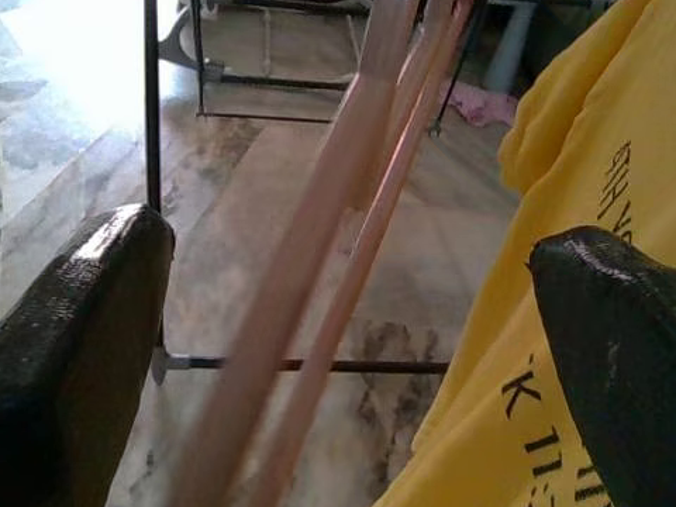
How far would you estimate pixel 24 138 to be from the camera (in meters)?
1.15

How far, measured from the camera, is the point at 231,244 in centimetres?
104.7

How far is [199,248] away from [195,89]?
51.4 centimetres

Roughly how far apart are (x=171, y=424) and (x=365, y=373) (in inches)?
11.95

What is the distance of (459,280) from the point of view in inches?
42.47

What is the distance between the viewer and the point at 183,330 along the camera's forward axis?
0.91 m

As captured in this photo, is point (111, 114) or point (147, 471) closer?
point (147, 471)

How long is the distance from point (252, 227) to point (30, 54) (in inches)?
31.29

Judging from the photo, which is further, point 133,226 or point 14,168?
point 14,168

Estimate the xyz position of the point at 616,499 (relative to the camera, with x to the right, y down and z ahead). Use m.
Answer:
(0.037, 0.033, 0.082)

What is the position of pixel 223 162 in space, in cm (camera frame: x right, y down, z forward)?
(-24.3, -19.3, 119.2)

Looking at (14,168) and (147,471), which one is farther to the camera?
(14,168)

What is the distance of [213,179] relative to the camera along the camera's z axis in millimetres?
1154

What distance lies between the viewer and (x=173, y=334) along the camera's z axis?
35.54 inches

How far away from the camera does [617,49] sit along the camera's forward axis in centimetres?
34.9

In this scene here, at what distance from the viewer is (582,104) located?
37.2 centimetres

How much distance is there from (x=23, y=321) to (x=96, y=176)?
1.14 meters

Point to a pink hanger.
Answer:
(392, 102)
